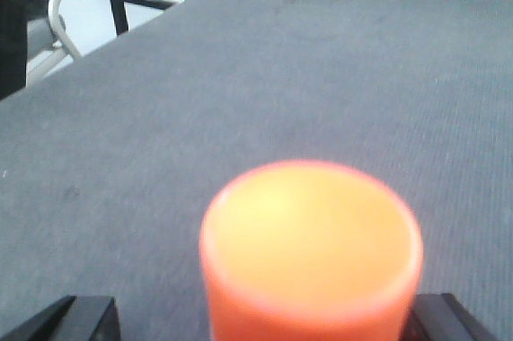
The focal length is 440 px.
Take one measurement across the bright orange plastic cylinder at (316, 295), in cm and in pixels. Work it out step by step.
True size ~ 3.5 cm
Opposite edges: (207, 295), (414, 295)
Apparent size = 414 - 207 = 207 px
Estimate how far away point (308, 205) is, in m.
0.085
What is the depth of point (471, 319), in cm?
9.1
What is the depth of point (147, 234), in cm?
20.7
